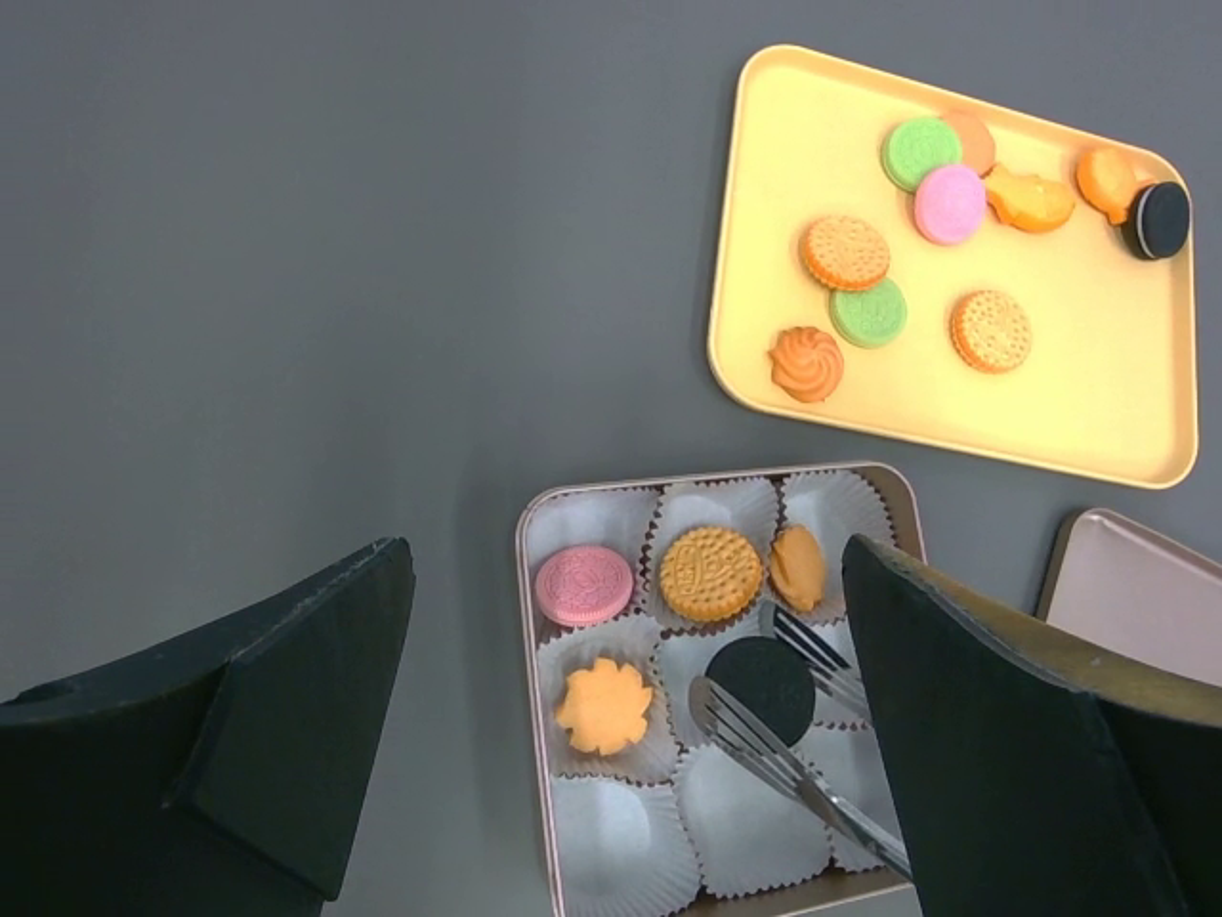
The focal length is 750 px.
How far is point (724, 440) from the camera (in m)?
0.388
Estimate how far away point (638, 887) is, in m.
0.327
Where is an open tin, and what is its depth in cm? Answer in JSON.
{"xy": [617, 841], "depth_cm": 33.9}
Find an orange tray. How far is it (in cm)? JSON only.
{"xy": [1070, 409], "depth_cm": 43.6}
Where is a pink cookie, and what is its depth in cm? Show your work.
Position in the image: (581, 585)
Edges: (535, 586), (632, 586)
Apparent size = 632 - 535 = 97 px
Actual size ≈ 4.4 cm
Distance = focal length * actual size / apparent size = 750 * 4.4 / 97 = 34.0 cm
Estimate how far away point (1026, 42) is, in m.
0.478
